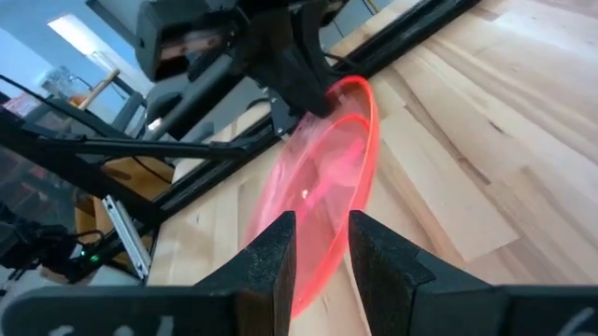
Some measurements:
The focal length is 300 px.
1. distance from camera to pixel (391, 276)?
A) 30.5 cm B) 3.3 cm C) 14.6 cm D) 7.0 cm
D
2. distance from camera to pixel (402, 246)?
A) 14.0 cm B) 4.1 cm C) 25.9 cm D) 7.6 cm
D
3. distance from camera to pixel (263, 77)?
A) 22.2 cm B) 14.8 cm C) 6.6 cm D) 9.9 cm
A
4. distance from camera to pixel (210, 26)?
A) 18.0 cm B) 11.8 cm
A
5. distance from camera to pixel (211, 45)?
A) 70.2 cm B) 36.8 cm C) 19.3 cm D) 10.1 cm
C
6. distance from camera to pixel (379, 164)?
A) 22.8 cm B) 33.9 cm C) 10.3 cm D) 15.4 cm
B
7. If you measured straight from pixel (211, 45) to pixel (210, 26) with a ruler, what would you get?
1.5 cm
